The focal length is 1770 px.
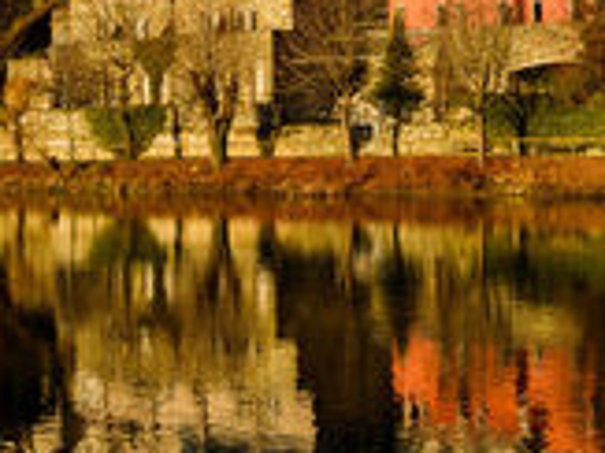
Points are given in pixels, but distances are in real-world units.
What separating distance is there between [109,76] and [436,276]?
36086mm

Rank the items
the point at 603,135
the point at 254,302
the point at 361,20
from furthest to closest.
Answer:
1. the point at 361,20
2. the point at 603,135
3. the point at 254,302

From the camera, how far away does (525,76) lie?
63009mm

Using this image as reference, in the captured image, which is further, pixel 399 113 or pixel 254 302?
pixel 399 113

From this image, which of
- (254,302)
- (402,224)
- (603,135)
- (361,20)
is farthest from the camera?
(361,20)

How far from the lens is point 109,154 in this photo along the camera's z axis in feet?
226

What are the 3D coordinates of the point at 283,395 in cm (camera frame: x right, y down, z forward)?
(-24, 221, 2342)

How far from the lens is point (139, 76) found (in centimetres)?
7072

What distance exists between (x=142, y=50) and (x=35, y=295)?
34.3 m

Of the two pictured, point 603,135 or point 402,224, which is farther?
point 603,135

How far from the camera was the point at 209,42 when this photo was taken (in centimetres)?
6438

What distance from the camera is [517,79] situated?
6240 cm

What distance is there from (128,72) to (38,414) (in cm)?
4757

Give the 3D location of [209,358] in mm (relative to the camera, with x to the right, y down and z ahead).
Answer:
(-1384, 1962, 26620)

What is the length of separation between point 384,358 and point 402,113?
37636 mm

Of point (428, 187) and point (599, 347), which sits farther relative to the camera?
point (428, 187)

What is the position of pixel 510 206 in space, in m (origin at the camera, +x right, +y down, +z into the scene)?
(6.39, -0.63, 54.38)

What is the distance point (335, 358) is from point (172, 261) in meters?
14.9

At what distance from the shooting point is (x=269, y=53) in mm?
65794

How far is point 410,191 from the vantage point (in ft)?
193

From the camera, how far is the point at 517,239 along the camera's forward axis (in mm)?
43394

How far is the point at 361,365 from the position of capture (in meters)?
25.5

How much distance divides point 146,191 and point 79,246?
17.4 m
